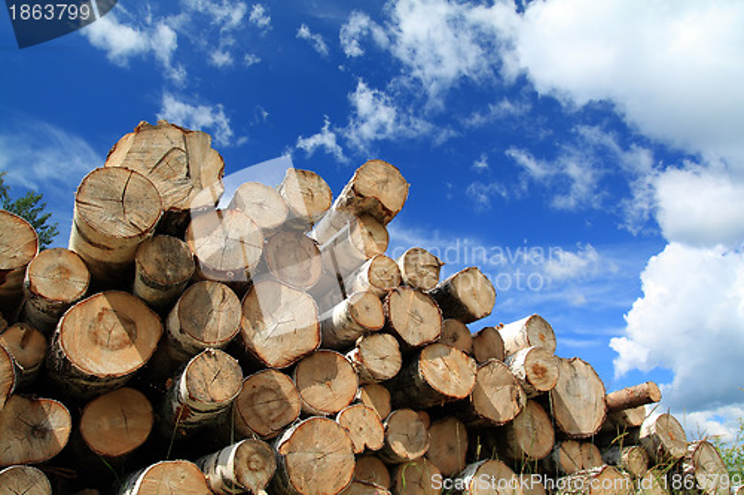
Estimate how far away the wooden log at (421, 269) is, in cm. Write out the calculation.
Edge pixels: (397, 259), (440, 276)
True size ≈ 31.6 cm
Size in pixels = √((440 − 397)² + (276 − 259)²) = 46 px
Focal length ≈ 550 px
Distance from the camera = focal length × true size ÷ size in pixels = 550 × 31.6 ÷ 46 = 377.8 cm
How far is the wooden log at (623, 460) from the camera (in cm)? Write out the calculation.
Edge pixels: (603, 449), (646, 471)
True size ≈ 36.8 cm
Size in pixels = √((646 − 603)² + (471 − 449)²) = 48 px
Distance from the camera = focal length × true size ÷ size in pixels = 550 × 36.8 ÷ 48 = 421.7 cm
